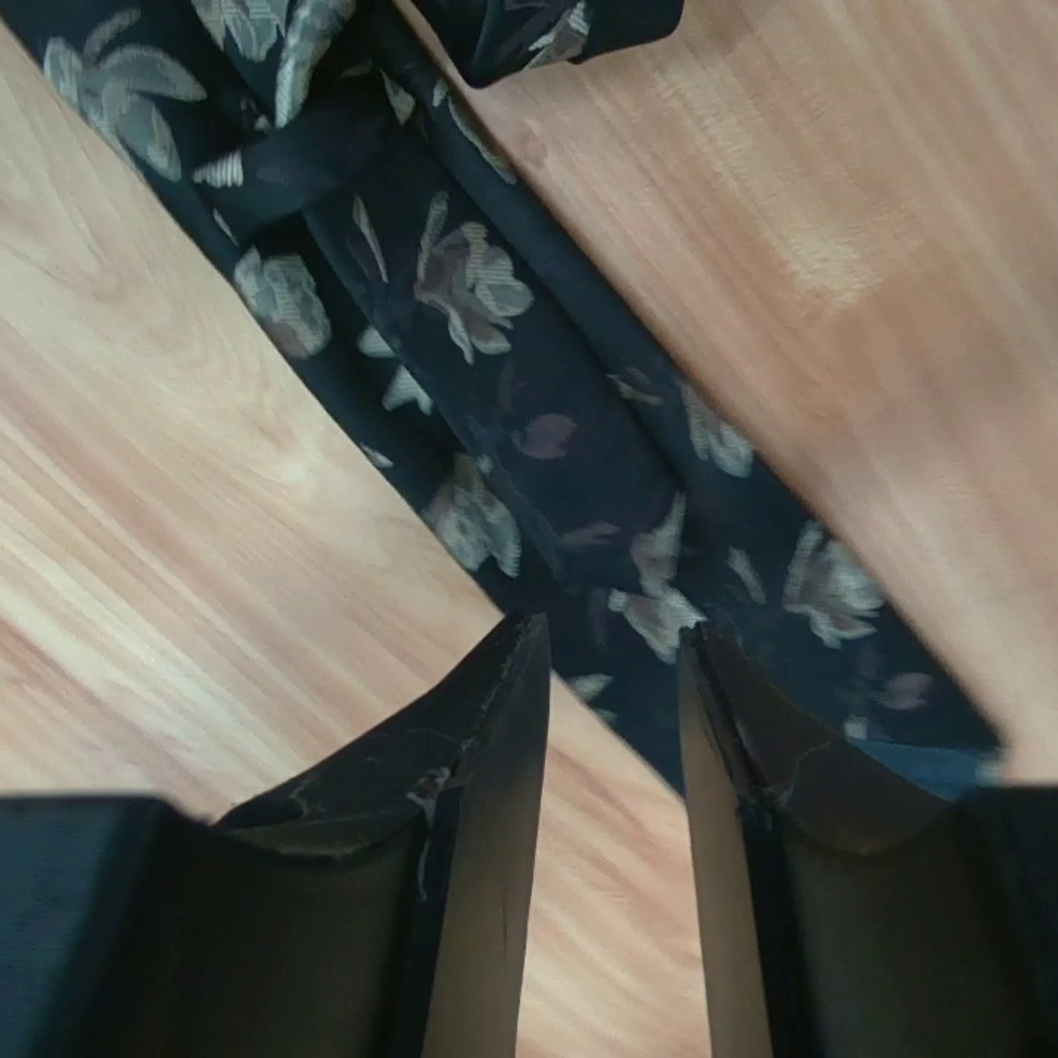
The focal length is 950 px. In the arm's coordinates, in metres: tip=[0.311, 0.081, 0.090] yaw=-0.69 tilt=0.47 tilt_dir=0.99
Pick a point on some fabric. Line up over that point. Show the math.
Fabric: at (597, 494)
Going straight down, the gripper lands at: (632, 471)
Gap right in the picture ≈ -0.008 m
Gap up in the picture ≈ -0.005 m
Picture right, in the arm's axes = (cos(yaw), sin(yaw)) = (cos(-0.69), sin(-0.69)) = (0.771, -0.637)
Picture up, in the arm's axes = (-sin(yaw), cos(yaw)) = (0.637, 0.771)
Move = gap right * picture right + gap up * picture up = -0.008 * (0.771, -0.637) + (-0.005) * (0.637, 0.771) = (-0.009, 0.001) m
Goal = tip + move = (0.311, 0.081) + (-0.009, 0.001) = (0.302, 0.082) m
Distance to move = sqrt((-0.009)^2 + 0.001^2) = 0.009 m
Lined up before moving (within 0.02 m)? 0.009 < 0.02, so yes
